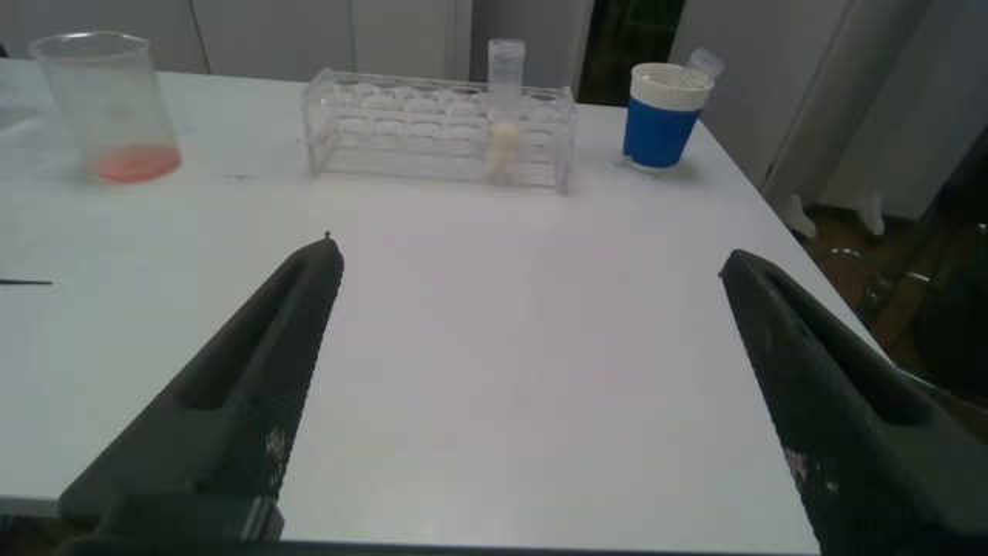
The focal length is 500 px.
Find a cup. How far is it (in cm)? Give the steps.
Pixel: (664, 105)
Edge pixels: (633, 165), (678, 64)
Size in the image = sqrt((678 - 633)^2 + (165 - 64)^2) = 111 px
Physical size ≈ 10.5 cm
Distance = focal length * physical size / size in the image = 500 * 10.5 / 111 = 47.3 cm
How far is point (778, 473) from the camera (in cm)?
25.5
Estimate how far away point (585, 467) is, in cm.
25.0
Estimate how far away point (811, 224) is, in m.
1.67
